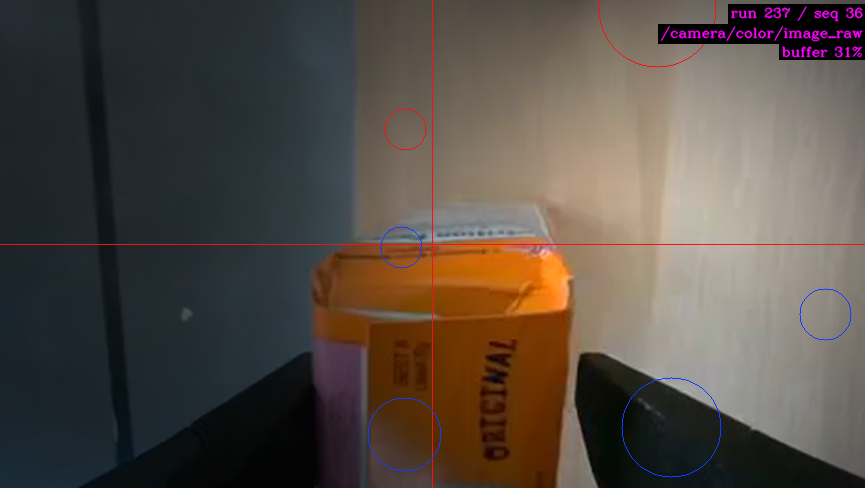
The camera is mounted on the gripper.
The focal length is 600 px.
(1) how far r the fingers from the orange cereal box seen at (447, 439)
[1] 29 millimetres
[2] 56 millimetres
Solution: [1]
